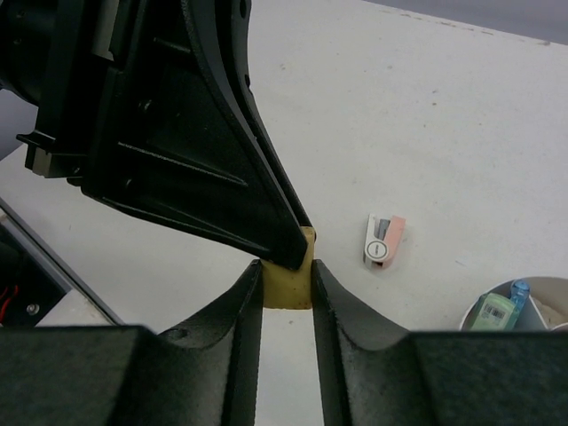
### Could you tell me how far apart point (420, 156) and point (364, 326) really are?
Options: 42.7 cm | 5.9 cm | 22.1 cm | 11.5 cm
42.7 cm

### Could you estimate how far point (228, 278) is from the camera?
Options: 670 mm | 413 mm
413 mm

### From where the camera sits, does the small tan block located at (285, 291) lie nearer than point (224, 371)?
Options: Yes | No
No

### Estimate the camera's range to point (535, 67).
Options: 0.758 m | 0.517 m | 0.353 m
0.517 m

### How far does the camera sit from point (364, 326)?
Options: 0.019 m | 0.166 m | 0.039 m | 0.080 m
0.080 m

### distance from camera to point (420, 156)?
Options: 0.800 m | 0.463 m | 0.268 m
0.463 m

